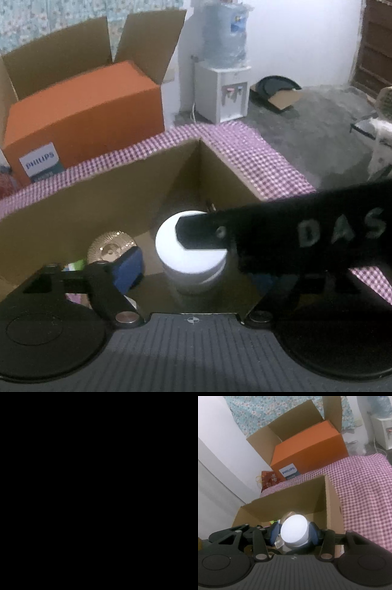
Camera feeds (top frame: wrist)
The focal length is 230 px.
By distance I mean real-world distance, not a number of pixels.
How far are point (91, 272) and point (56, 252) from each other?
6.97 inches

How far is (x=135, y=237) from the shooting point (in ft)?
0.89

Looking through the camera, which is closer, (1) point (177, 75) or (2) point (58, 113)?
(2) point (58, 113)

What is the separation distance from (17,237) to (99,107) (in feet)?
1.18

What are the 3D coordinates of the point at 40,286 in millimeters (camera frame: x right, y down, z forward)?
(-64, 37, 73)

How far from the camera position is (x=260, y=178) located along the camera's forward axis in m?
0.34

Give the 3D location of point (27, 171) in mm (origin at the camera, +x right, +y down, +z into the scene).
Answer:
(-401, -61, 430)

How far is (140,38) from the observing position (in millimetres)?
550

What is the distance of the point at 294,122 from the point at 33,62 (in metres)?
1.46

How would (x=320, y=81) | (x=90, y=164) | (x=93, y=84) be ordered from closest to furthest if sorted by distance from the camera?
(x=90, y=164) < (x=93, y=84) < (x=320, y=81)

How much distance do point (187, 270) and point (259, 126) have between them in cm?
131.8

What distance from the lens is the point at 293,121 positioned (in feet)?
4.48

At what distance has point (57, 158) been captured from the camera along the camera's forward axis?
0.46 metres

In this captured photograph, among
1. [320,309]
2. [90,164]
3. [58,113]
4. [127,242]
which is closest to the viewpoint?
[320,309]

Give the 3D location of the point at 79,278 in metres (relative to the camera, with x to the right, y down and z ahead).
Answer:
(-0.050, 0.035, 0.084)

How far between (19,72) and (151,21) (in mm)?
486

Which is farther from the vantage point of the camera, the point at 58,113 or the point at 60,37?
the point at 60,37

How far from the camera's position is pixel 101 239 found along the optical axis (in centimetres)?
22.0

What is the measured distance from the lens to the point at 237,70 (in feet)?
3.60

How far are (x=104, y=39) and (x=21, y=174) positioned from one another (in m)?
0.55

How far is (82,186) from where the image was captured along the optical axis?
0.19 metres

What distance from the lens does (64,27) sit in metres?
0.70

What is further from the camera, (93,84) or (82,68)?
(82,68)
